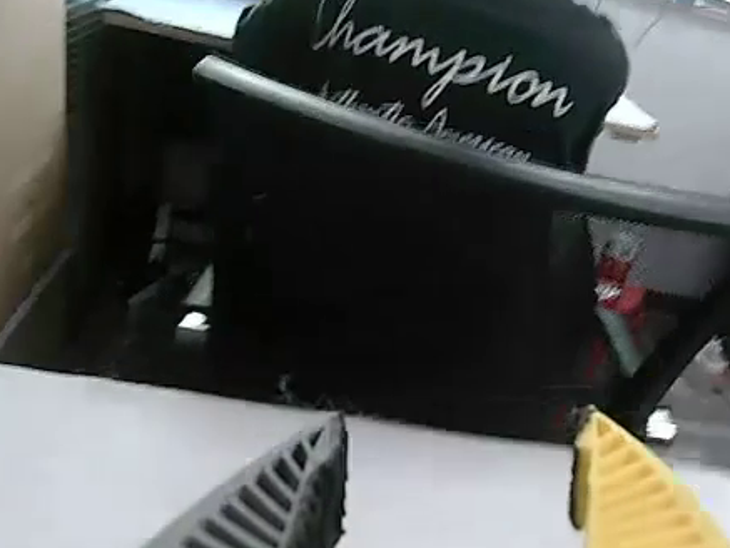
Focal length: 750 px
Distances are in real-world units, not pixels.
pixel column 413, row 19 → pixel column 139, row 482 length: 52.2 centimeters.
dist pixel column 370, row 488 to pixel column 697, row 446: 150.8 centimeters.
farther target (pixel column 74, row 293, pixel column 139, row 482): Pixel column 74, row 293.
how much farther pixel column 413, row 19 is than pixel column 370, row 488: 29.2 centimeters.
